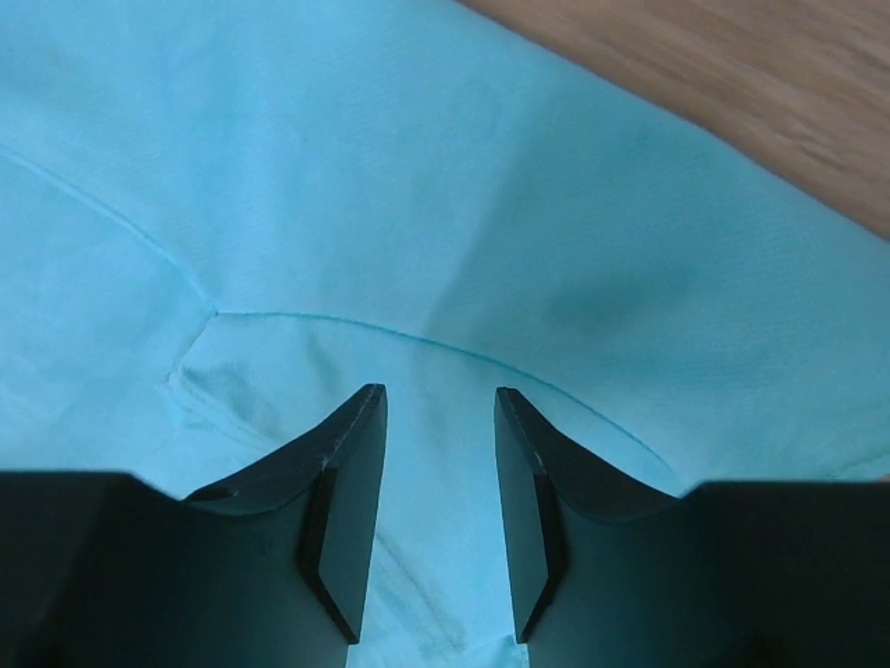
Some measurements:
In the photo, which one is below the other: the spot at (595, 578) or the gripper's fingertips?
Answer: the spot at (595, 578)
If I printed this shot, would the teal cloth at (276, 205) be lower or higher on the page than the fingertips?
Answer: higher
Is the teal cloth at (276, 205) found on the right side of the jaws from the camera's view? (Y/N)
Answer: N
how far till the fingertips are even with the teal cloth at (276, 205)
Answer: 7.0 centimeters
